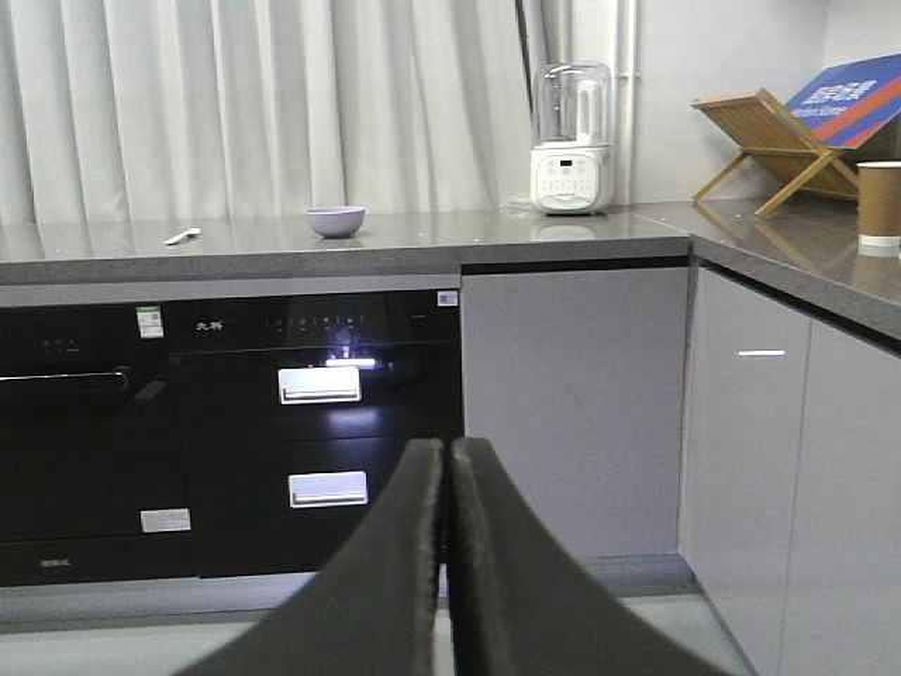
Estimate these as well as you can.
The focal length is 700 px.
Estimate the offset from the camera to the white blender in inches, expressed along x right, y down, z forward. (11.8, -21.7, 69.1)
